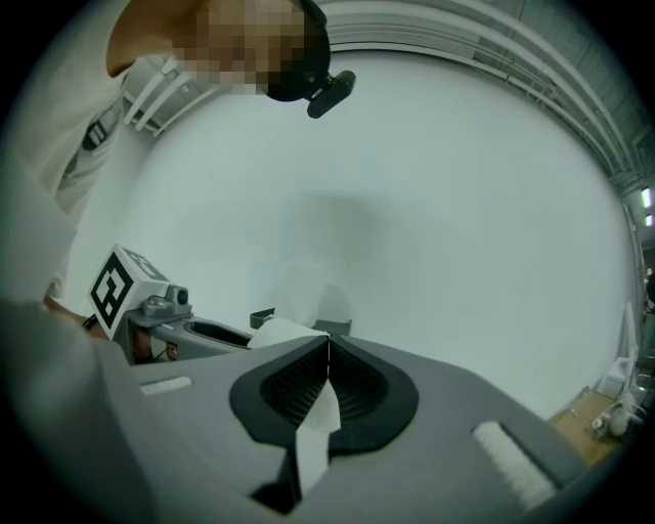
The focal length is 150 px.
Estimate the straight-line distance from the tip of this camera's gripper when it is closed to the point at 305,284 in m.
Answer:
0.136

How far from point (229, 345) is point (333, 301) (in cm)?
21.4

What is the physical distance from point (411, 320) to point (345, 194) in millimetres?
304

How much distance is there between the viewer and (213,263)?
375 mm

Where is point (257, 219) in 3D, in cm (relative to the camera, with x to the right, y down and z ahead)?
(-18.2, -10.3, 37.0)

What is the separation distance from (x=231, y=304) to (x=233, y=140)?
626mm

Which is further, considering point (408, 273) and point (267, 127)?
point (267, 127)

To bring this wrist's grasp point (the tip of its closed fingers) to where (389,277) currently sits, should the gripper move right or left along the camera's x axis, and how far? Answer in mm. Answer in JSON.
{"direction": "right", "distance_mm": 128}

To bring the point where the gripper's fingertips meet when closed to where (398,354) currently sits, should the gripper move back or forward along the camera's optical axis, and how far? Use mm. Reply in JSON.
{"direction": "back", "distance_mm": 34}

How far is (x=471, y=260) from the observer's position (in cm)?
26.5

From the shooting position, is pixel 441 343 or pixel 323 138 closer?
pixel 441 343

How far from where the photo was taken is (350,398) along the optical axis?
78 millimetres

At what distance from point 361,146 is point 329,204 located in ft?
0.652

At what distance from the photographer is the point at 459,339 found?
243 millimetres

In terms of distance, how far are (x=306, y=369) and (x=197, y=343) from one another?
0.099 metres

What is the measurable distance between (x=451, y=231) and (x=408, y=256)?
0.395 ft

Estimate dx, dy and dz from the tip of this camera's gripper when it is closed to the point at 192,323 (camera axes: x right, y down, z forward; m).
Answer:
(-0.149, 0.021, 0.030)

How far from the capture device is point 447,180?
303 millimetres

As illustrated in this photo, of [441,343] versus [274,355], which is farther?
[441,343]

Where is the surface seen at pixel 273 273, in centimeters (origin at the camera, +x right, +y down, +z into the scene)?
(-12.3, 3.2, 33.6)

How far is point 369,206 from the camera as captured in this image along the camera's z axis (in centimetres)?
32.5

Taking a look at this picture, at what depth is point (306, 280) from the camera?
0.785ft

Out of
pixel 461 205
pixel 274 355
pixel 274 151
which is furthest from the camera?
pixel 274 151

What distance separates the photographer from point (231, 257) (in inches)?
14.38

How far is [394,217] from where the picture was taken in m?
0.311

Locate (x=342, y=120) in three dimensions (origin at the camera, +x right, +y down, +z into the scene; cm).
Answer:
(4.4, -44.3, 39.2)

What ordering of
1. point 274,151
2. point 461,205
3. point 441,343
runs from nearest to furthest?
point 441,343 < point 461,205 < point 274,151
